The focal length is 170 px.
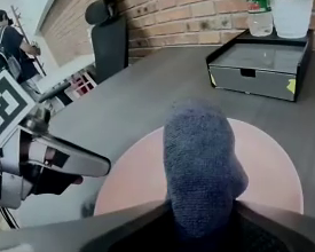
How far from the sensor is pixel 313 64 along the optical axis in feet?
1.02

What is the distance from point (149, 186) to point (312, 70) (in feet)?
1.47

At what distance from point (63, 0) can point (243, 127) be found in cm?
208.2

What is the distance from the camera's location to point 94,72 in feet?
4.80

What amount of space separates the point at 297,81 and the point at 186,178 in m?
0.29

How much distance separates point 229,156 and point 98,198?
207 mm

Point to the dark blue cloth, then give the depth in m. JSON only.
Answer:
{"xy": [199, 155], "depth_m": 0.087}

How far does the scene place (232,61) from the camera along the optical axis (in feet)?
1.11

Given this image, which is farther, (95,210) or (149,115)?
(149,115)

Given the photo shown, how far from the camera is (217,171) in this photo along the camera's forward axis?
0.274 ft

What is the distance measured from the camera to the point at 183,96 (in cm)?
41.9

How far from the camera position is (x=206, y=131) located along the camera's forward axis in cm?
9.2

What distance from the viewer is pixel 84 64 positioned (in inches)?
54.07

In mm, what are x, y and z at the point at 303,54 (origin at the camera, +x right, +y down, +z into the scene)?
(267, -134, 231)

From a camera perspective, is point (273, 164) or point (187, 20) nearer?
point (273, 164)

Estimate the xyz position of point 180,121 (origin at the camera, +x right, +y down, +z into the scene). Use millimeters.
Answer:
(13, -2, 99)

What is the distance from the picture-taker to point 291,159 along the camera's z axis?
0.19 m

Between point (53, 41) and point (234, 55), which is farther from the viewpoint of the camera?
point (53, 41)
